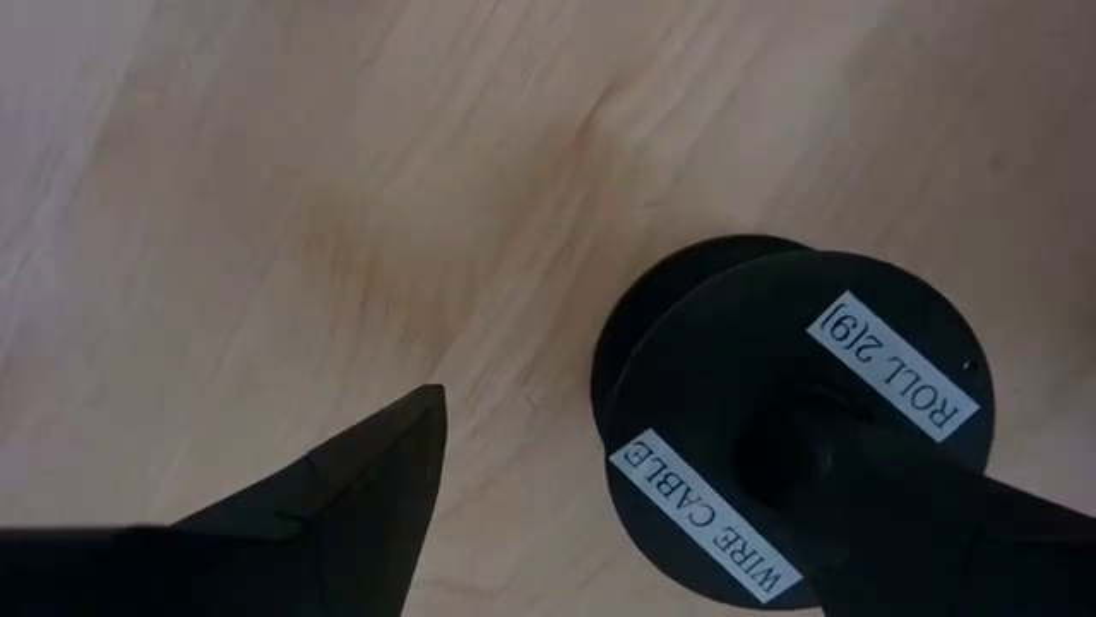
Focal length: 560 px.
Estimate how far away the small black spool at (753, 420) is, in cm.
9.5
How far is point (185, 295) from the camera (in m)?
0.12
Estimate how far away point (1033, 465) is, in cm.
13.1
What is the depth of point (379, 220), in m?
0.12
